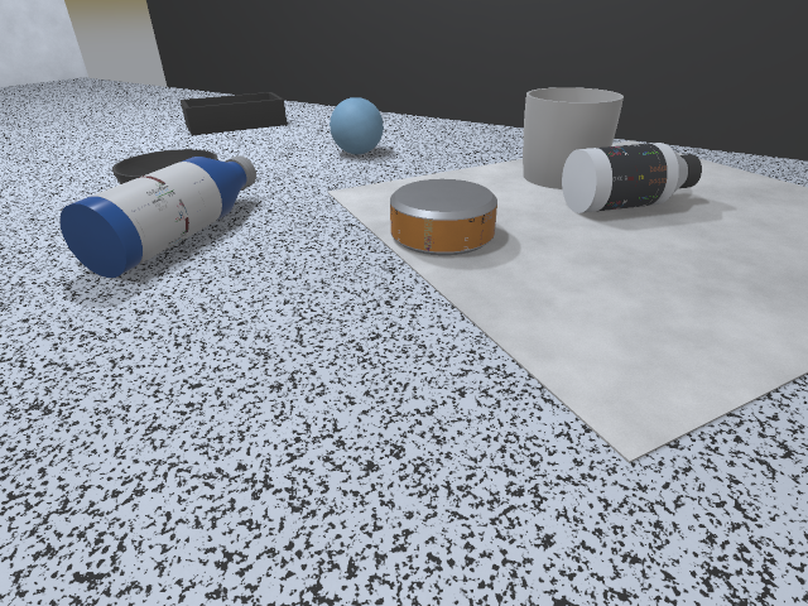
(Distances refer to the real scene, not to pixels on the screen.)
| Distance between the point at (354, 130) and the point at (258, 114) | 251 millimetres |
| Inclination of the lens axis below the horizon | 32° |
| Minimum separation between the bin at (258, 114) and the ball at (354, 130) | 183 millimetres |
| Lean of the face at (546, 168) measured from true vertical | 7° |
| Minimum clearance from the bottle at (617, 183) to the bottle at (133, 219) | 289 millimetres |
